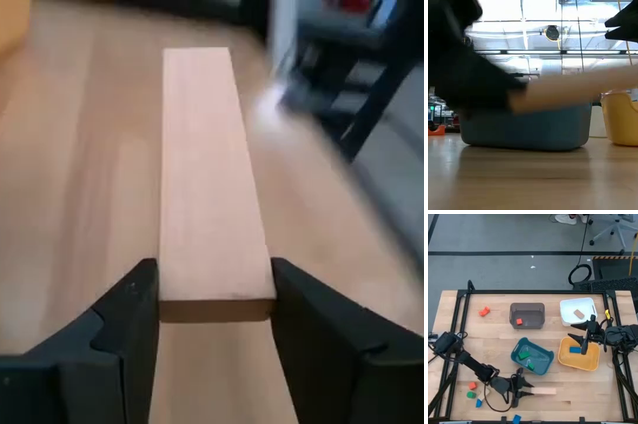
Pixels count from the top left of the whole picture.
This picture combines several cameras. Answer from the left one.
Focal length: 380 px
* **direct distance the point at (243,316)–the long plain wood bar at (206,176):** 1.9in
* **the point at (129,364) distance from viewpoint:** 2.5in
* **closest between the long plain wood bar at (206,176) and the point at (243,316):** the point at (243,316)
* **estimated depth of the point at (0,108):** 9.0in
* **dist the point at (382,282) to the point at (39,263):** 6.6in
